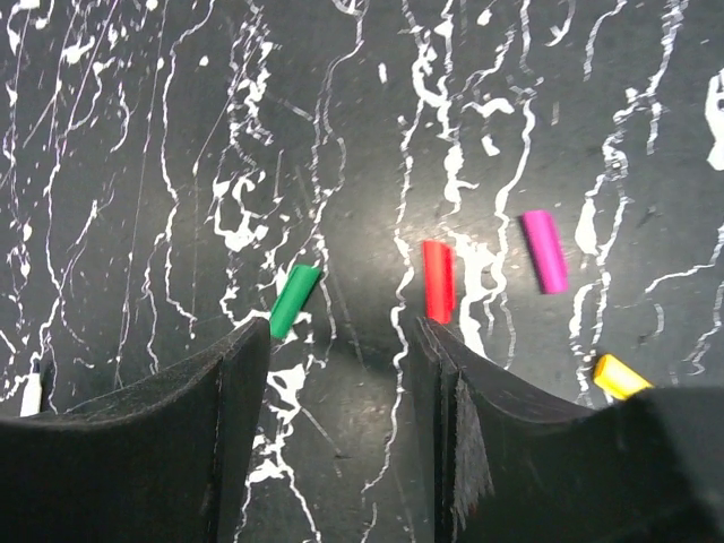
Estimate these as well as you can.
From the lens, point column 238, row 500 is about 10.8 cm away.
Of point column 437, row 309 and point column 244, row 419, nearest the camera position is point column 244, row 419.
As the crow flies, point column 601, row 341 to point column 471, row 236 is 8.2 cm.
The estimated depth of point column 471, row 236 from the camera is 22.9 cm.
